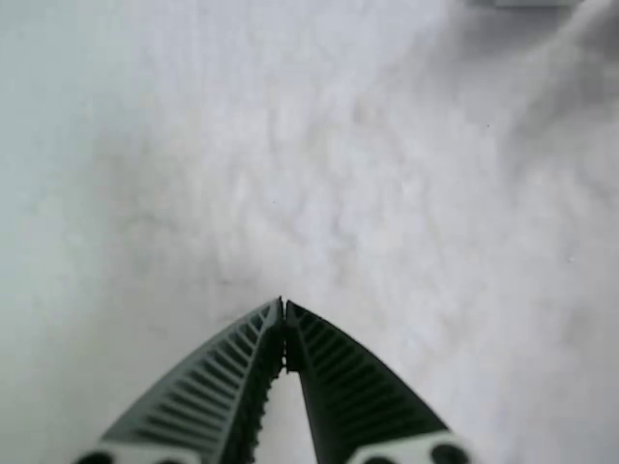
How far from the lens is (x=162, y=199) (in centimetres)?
17.7

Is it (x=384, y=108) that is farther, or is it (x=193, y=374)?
(x=384, y=108)

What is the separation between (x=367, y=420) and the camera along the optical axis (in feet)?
0.277

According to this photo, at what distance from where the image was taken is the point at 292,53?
169 millimetres

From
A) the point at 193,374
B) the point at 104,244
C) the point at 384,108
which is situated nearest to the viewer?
the point at 193,374

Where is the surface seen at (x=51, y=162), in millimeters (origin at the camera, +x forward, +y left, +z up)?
(192, 113, 30)

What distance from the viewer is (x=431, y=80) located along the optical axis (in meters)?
0.155

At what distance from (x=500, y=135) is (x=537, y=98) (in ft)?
0.055

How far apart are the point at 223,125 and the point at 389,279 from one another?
88 millimetres

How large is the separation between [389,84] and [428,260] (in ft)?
0.213

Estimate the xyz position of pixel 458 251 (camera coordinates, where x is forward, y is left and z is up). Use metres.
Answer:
(0.148, -0.050, -0.007)

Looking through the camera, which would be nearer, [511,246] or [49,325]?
[511,246]

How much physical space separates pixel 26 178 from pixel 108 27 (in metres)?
0.076

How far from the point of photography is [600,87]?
142 millimetres

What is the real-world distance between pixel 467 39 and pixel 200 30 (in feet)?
0.342

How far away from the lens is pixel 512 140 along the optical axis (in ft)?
0.482

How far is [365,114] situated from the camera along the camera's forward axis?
16.0 centimetres

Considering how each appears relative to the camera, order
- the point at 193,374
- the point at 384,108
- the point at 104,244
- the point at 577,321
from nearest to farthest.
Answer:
the point at 193,374, the point at 577,321, the point at 384,108, the point at 104,244

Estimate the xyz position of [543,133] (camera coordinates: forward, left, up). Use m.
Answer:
(0.145, -0.077, 0.032)

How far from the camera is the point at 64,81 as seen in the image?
19.4 cm

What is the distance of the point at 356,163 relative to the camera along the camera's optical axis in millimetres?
159

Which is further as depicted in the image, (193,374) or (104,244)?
(104,244)

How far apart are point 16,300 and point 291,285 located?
0.404ft
